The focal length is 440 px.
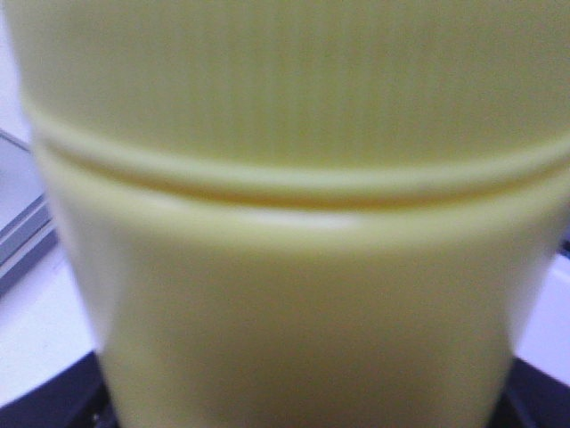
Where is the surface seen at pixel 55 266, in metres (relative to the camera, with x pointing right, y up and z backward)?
(-0.136, -0.037, -0.265)

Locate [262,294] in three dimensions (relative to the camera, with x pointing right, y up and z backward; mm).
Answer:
(-2, -9, -46)

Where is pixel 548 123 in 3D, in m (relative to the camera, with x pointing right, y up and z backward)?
(0.038, 0.012, -0.064)

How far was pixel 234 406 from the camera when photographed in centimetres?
6.2

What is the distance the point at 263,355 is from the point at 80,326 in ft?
0.78

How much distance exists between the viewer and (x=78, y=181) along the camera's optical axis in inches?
2.39

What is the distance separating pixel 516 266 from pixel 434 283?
0.02m

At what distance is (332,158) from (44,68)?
4.1 cm

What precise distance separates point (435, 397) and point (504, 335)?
0.053ft

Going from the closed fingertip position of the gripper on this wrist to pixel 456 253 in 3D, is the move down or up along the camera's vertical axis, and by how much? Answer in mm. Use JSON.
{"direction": "up", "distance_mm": 26}

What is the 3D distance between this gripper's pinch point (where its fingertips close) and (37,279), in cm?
20.3

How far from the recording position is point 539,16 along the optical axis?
0.05 metres

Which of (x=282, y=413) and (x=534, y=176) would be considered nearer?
(x=282, y=413)

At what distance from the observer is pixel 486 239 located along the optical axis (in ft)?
0.20

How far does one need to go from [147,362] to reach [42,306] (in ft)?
0.77

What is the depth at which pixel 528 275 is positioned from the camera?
2.85 inches

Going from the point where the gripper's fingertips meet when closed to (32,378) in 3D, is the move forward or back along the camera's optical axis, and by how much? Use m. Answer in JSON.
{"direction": "forward", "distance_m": 0.111}

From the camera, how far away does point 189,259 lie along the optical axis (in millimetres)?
47

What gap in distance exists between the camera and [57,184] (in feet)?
0.21

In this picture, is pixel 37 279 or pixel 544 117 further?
pixel 37 279

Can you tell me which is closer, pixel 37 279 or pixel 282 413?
pixel 282 413

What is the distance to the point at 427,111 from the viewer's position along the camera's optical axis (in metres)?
0.06

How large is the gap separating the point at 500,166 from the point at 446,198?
0.01m

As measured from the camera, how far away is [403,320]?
0.160 ft

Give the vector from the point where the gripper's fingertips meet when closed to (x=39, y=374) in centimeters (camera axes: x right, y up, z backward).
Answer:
(-12.9, -5.7, -11.3)

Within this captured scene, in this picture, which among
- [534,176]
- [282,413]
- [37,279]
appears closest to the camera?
[282,413]

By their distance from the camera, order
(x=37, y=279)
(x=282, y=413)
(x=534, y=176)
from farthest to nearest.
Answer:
(x=37, y=279)
(x=534, y=176)
(x=282, y=413)
